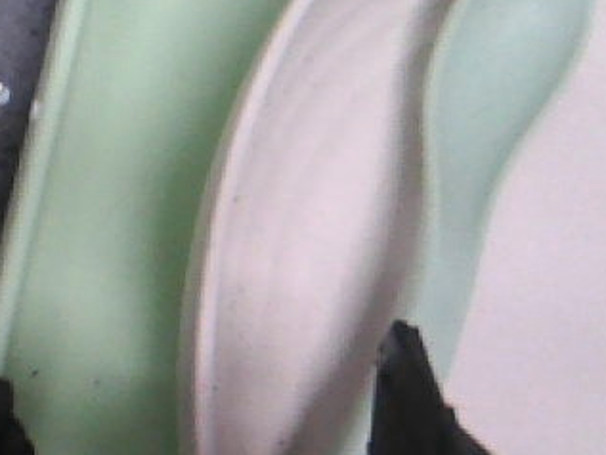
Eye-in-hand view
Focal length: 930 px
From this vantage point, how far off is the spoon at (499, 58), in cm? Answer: about 20.7 cm
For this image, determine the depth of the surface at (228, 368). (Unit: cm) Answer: about 16.3 cm
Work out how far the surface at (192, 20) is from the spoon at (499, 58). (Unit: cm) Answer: about 7.2 cm
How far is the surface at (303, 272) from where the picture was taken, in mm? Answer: about 178 mm
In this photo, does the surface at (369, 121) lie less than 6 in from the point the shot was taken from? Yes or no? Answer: no
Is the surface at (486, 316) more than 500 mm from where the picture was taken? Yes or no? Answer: no
